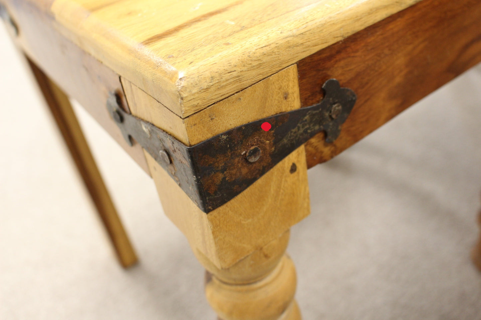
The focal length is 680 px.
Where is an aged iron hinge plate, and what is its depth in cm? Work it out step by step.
Pixel: (236, 146)
Edge pixels: (130, 144), (348, 115)
Size in pixels = sqrt((348 - 130)^2 + (144 - 115)^2) = 220 px
Physical size: about 18.0 cm
Depth = focal length * physical size / size in pixels = 680 * 18.0 / 220 = 55.6 cm
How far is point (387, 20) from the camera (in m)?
0.594
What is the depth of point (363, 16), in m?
0.570
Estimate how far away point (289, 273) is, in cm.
69.7
